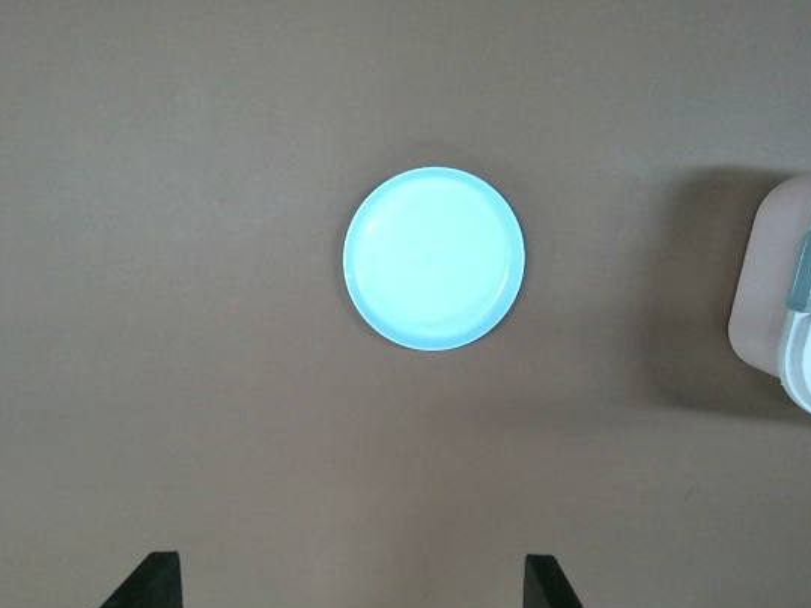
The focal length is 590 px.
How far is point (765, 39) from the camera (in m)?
0.565
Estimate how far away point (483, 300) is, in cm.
61.7
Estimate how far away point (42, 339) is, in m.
0.648
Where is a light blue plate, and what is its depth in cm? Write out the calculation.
Location: (435, 241)
Opposite edges: (434, 167), (434, 349)
Apparent span = 349 − 167 = 182 px
Actual span ≈ 18.6 cm
Distance = focal length × actual span ÷ apparent span = 590 × 18.6 ÷ 182 = 60.3 cm
